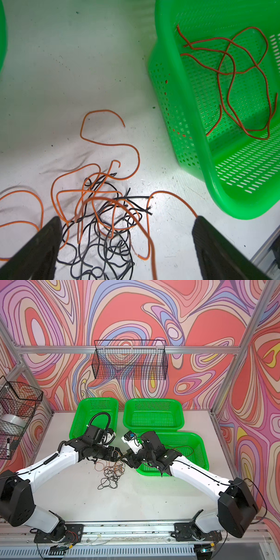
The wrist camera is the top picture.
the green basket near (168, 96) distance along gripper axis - 14.5 cm
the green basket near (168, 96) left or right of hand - right
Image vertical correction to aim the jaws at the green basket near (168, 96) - up
